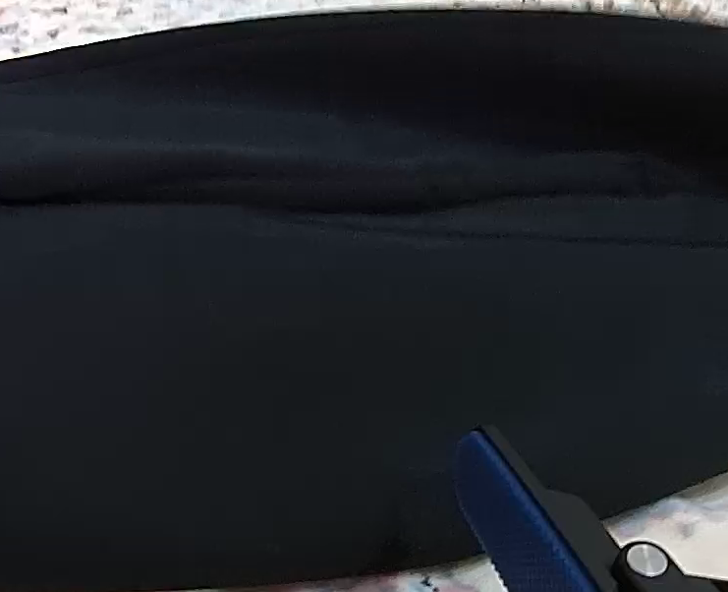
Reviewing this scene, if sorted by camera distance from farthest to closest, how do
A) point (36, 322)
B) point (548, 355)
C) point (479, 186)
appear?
point (479, 186)
point (548, 355)
point (36, 322)

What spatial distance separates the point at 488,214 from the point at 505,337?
3.76 inches

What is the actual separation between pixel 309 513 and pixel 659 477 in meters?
0.105

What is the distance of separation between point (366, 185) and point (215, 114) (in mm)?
106

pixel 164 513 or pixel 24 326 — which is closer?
pixel 164 513

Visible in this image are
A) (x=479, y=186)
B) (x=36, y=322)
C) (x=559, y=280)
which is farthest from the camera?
(x=479, y=186)

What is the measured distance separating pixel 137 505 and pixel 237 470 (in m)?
0.026

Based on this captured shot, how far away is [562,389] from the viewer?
185 mm

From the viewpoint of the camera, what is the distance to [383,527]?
5.33 inches

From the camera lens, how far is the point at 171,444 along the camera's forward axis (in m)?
0.143

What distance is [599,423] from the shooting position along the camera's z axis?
174 mm

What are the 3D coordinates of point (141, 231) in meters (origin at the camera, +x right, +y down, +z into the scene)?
(-0.084, -0.025, 0.217)

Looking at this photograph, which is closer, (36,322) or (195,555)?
(195,555)

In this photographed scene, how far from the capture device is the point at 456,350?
7.52 inches

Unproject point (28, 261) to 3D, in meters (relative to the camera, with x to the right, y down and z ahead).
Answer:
(-0.117, -0.012, 0.189)

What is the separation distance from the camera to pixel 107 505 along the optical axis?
0.124 m

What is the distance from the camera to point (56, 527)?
4.55 inches

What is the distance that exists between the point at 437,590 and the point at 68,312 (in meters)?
0.135

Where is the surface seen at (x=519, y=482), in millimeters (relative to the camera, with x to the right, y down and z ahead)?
(27, 31, 97)

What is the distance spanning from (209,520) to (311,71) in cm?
25.6

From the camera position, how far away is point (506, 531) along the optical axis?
0.097 meters

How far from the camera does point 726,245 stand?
28.7cm
